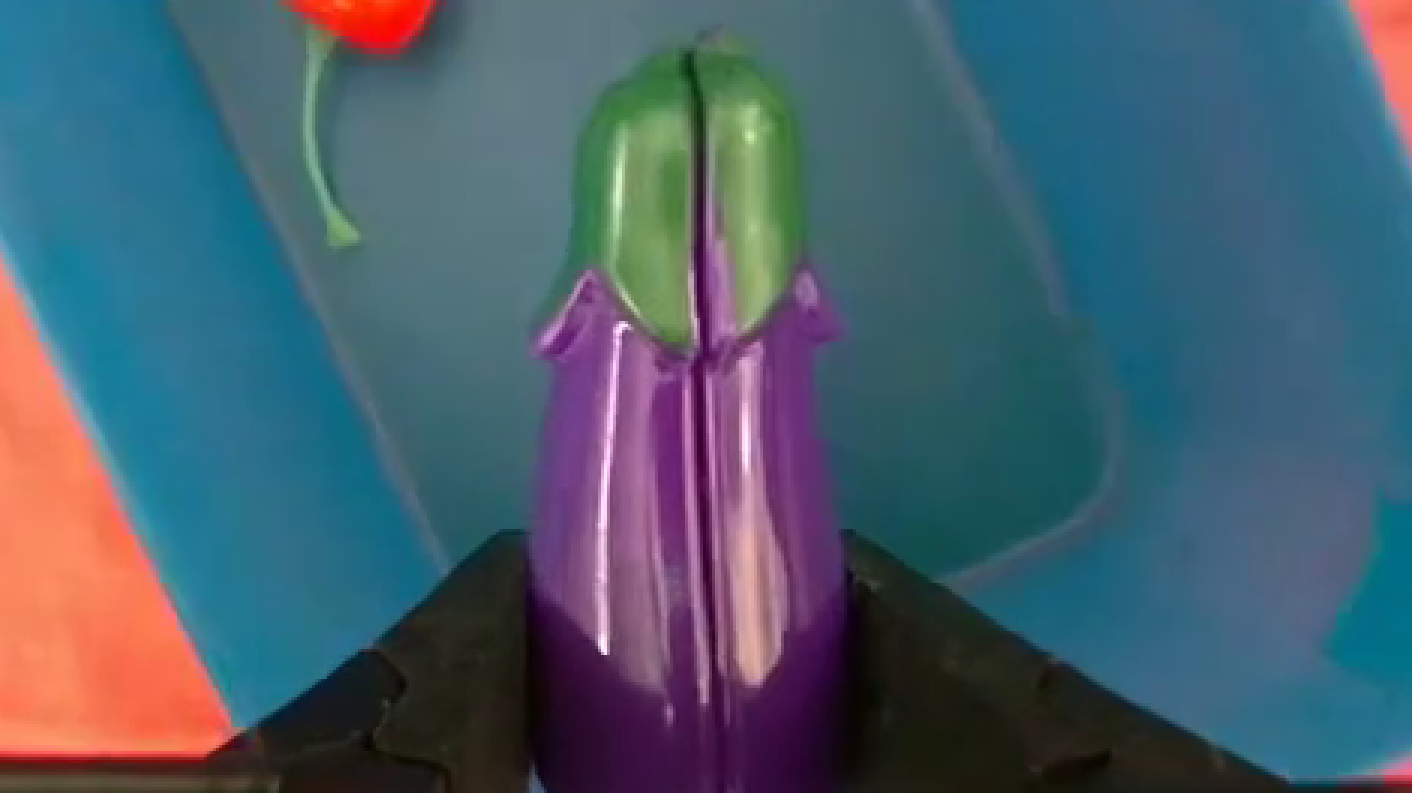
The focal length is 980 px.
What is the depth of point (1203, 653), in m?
0.113
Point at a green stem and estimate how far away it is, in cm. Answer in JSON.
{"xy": [319, 121], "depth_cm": 15.2}
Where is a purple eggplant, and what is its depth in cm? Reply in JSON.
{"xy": [695, 539], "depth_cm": 8.3}
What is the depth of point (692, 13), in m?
0.148
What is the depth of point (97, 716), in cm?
16.1
